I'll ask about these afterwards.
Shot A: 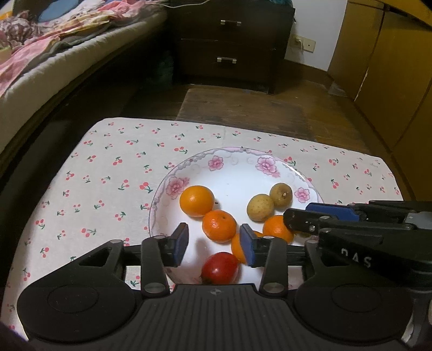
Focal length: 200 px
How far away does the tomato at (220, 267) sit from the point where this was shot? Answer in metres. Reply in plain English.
The camera is 0.137m from the tomato at (220, 267).

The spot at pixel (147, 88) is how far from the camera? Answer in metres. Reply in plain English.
Maybe 0.824m.

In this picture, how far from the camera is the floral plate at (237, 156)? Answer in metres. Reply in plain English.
It's 0.248m away.

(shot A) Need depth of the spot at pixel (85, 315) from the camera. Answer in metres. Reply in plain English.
It's about 0.040m away.

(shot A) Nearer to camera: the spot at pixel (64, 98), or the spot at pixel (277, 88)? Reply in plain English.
The spot at pixel (64, 98) is closer.

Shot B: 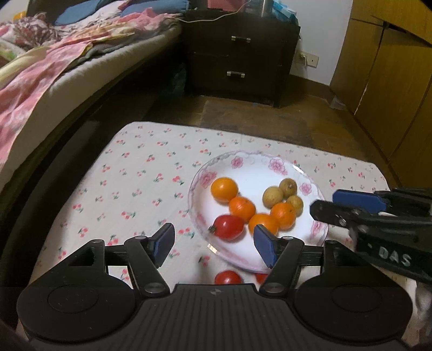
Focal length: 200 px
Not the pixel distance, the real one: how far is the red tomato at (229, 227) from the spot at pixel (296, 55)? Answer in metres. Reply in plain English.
The distance is about 1.396m.

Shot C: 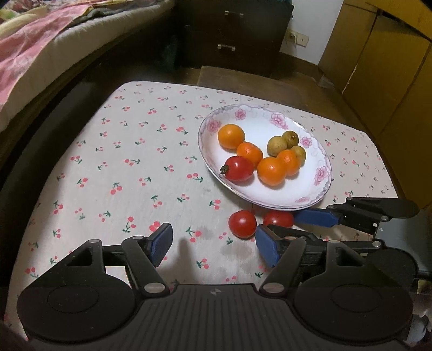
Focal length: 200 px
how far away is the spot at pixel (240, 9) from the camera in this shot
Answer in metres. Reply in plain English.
About 0.701m from the camera.

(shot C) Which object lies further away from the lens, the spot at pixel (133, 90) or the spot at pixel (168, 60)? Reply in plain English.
That's the spot at pixel (168, 60).

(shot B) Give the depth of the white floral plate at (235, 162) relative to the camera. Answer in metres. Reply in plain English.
Somewhere near 0.300m.

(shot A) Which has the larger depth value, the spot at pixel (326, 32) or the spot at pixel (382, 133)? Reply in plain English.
The spot at pixel (326, 32), I'd say.

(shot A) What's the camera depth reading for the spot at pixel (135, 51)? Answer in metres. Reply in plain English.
Close to 0.496m.

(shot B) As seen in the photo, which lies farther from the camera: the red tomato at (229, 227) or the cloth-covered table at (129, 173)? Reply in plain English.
That would be the cloth-covered table.

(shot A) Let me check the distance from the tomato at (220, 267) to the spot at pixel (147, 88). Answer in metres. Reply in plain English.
I get 0.900m.

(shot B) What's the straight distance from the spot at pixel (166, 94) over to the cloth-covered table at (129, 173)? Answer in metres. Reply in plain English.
Roughly 0.755m.

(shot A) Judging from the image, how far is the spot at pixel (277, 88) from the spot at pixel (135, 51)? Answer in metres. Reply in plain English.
Around 0.822m, point to point.

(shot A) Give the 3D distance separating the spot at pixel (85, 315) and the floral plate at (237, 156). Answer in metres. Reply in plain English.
Best guess: 0.229m.

